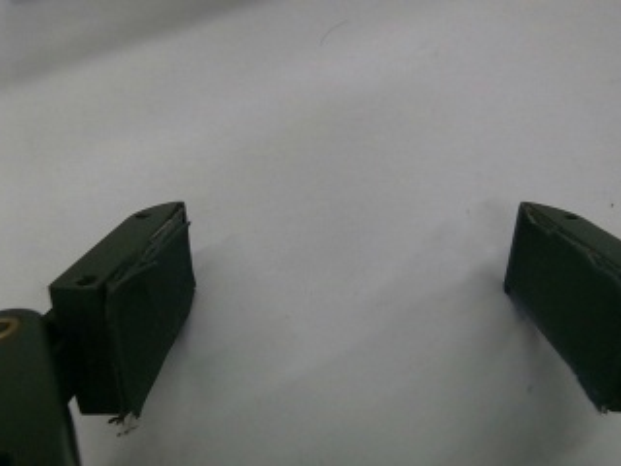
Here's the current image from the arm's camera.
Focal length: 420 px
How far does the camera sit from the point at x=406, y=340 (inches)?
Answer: approx. 4.0 in
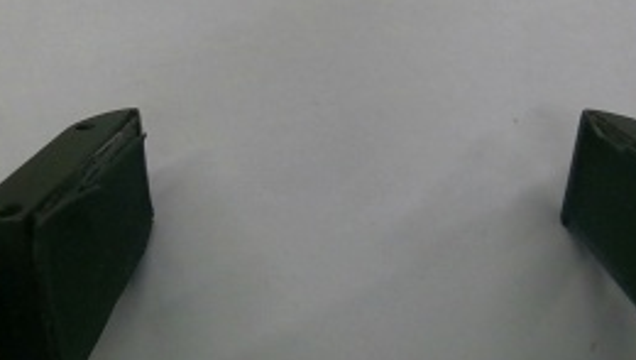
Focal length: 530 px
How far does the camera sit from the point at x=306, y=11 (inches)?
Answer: approx. 4.9 in
